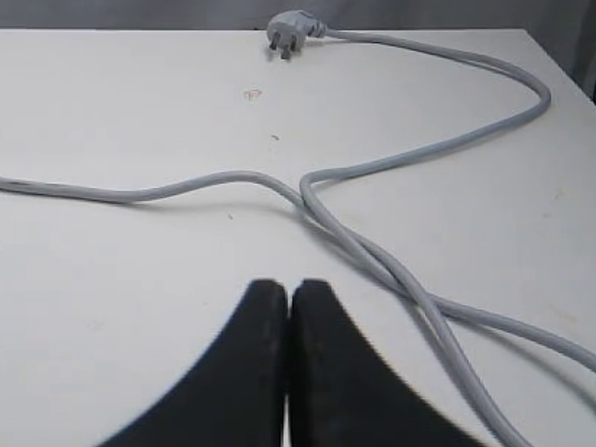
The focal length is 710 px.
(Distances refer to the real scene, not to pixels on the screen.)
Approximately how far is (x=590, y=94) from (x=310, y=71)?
605 millimetres

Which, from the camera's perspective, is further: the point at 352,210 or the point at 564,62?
the point at 564,62

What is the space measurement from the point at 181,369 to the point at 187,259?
0.259ft

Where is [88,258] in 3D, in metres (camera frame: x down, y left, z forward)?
(0.019, 0.117, 0.398)

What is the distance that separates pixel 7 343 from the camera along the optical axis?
34.6cm

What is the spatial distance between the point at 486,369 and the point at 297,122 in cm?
25.0

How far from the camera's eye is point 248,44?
25.10 inches

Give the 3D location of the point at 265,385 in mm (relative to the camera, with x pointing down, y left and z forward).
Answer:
(18, 4, 83)

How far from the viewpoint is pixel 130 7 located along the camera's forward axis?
0.91m

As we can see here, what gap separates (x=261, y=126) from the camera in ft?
1.72

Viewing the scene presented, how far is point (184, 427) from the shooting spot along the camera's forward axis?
0.239ft

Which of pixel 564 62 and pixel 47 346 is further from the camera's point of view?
pixel 564 62

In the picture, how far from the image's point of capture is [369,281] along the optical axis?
15.60 inches

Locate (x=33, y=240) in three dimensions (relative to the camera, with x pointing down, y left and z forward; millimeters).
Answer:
(10, 151, 407)

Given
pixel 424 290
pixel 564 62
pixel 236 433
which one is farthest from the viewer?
pixel 564 62

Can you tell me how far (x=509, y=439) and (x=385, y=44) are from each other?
42.6 cm

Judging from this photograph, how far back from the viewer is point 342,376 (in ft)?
0.28

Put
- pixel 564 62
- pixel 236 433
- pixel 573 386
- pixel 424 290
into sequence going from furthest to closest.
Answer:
pixel 564 62, pixel 424 290, pixel 573 386, pixel 236 433

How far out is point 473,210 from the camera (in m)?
0.46

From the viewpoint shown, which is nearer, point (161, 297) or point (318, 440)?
point (318, 440)

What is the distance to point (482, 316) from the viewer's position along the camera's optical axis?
36.7 centimetres

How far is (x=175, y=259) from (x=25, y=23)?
626 millimetres

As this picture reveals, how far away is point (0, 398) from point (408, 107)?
1.193ft
